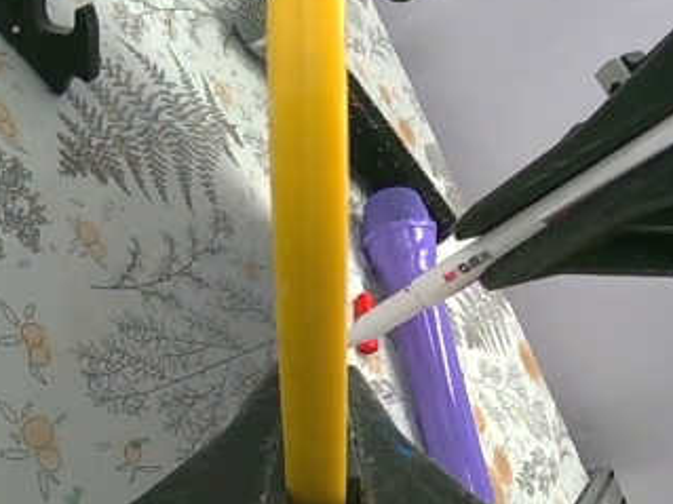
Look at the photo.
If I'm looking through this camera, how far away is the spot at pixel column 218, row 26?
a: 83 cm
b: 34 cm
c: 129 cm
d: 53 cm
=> d
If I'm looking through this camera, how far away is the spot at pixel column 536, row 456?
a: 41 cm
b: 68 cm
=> b
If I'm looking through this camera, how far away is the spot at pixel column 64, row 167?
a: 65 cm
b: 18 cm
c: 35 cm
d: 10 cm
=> c
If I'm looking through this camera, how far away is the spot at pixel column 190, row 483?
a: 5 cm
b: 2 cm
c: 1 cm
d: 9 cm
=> d
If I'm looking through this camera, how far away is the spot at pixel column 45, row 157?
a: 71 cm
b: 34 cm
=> b
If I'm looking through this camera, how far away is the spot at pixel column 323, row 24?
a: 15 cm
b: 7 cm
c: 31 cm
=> b
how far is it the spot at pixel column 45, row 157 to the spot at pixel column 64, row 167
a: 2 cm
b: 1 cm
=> b
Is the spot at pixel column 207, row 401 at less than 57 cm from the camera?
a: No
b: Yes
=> b
